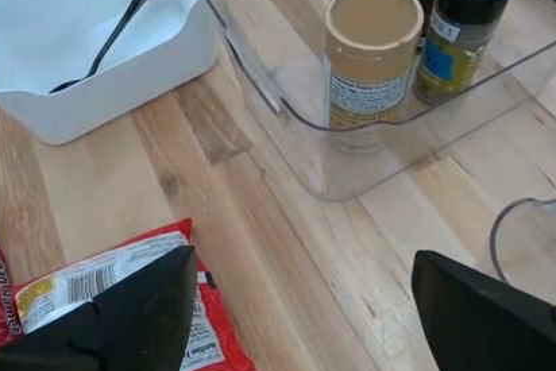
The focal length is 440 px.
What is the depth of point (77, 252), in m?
0.333
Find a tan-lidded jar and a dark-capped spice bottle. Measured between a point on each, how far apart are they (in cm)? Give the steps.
Tan-lidded jar: at (373, 34), depth ≈ 27.6 cm
Dark-capped spice bottle: at (455, 20), depth ≈ 29.0 cm
Difference in the image plane ≈ 6.1 cm
Depth difference = 29.0 - 27.6 = 1.4 cm
Straight-line distance = sqrt(difference in the image plane^2 + depth difference^2) = sqrt(6.1^2 + 1.4^2) = 6.3 cm
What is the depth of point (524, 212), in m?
0.315
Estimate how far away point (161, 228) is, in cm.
31.0
